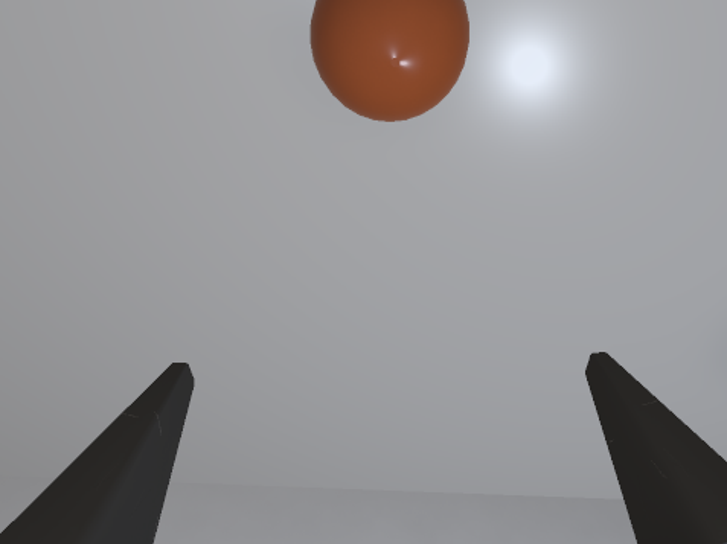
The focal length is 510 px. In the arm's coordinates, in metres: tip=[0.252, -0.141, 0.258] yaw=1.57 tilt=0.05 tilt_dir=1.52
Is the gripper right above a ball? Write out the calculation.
Ball: pixel (389, 46)
Going straight down, the gripper lands at: (369, 117)
Offset right in the image ≈ 0.008 m
Offset up in the image ≈ 0.052 m
Image right, in the arm's axes = (cos(yaw), sin(yaw)) = (cos(1.57), sin(1.57)) = (0.001, 1.000)
Image up, in the arm's axes = (-sin(yaw), cos(yaw)) = (-1.000, 0.001)
Move = offset right × image right + offset up × image up = 0.008 × (0.001, 1.000) + 0.052 × (-1.000, 0.001) = (-0.052, 0.008) m
Target = tip + move = (0.252, -0.141) + (-0.052, 0.008) = (0.200, -0.133) m
Length of the move = √((-0.052)² + 0.008²) = 0.053 m
Lined up (within 0.02 m)? 0.053 ≥ 0.02, so no
